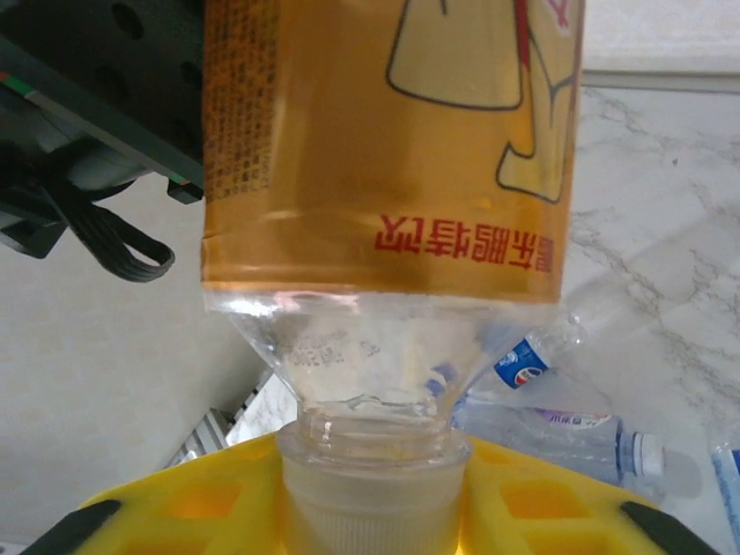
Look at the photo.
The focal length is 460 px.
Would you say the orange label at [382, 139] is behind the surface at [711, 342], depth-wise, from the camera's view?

no

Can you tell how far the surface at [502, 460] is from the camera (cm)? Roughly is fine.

8 cm

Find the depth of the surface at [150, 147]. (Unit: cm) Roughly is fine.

9 cm

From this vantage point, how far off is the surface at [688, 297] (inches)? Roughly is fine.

16 in

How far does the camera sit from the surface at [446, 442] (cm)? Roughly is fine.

7 cm

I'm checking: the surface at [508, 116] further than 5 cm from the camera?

yes

